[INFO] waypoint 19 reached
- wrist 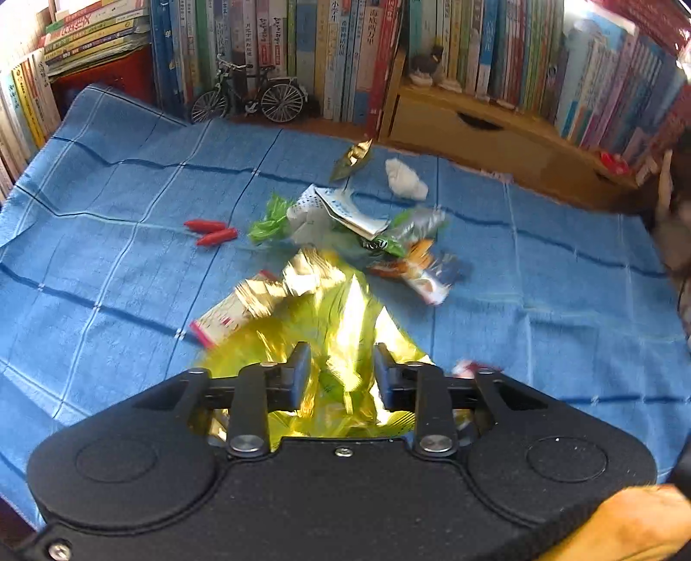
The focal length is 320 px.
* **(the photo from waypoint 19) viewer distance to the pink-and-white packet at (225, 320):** 0.258 metres
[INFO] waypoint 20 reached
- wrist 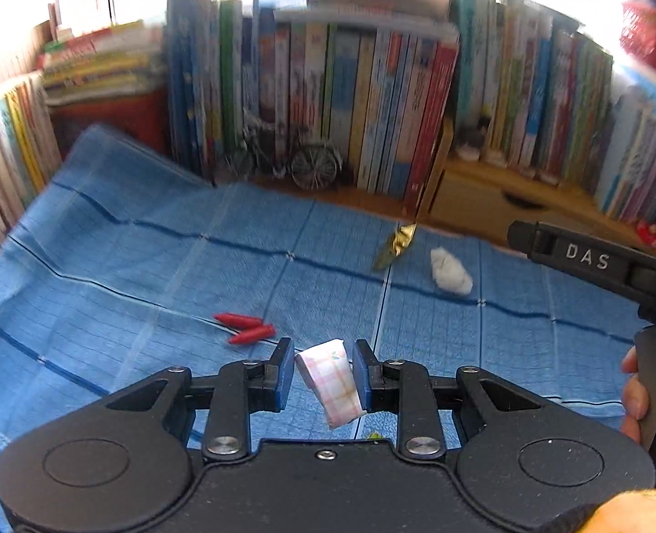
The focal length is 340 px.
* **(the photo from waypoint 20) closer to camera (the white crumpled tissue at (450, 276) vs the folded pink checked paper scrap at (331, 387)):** the folded pink checked paper scrap
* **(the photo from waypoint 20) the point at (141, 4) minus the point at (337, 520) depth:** 0.432 metres
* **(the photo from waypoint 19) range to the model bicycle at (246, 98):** 0.414 metres
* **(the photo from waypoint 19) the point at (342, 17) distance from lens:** 0.317 metres
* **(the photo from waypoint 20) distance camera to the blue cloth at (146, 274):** 0.340 metres
